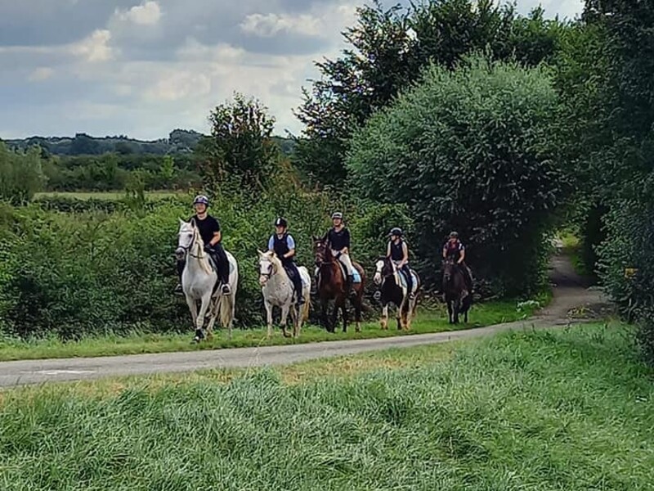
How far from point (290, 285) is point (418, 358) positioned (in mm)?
5689

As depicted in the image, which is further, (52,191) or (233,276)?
(52,191)

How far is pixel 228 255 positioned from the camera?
19312 millimetres

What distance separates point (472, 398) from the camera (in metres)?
12.4

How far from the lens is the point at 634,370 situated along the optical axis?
16.4 meters

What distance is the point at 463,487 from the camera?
10070 mm

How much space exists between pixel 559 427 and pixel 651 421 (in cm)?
213

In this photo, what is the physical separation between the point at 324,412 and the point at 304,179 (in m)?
36.4

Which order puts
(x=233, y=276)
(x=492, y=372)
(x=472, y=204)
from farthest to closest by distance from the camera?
(x=472, y=204) → (x=233, y=276) → (x=492, y=372)

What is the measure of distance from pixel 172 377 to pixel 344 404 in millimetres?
2364

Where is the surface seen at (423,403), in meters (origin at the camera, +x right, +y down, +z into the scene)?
(1.18, 1.92, 11.69)

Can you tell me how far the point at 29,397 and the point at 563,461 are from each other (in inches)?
237

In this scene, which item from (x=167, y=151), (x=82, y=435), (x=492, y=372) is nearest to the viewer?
(x=82, y=435)

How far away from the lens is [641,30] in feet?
55.3

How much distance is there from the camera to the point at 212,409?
10039mm

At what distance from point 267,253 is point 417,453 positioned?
995 cm

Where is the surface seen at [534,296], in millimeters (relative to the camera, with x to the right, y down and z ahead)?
(8039, 1982, 37125)

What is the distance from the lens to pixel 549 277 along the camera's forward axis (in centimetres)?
4416

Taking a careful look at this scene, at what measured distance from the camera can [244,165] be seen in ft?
122

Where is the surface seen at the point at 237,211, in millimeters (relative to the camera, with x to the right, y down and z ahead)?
(-2815, -1067, 30094)

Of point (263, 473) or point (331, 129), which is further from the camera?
point (331, 129)

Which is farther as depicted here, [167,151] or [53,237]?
[167,151]

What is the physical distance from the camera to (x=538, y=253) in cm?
3762
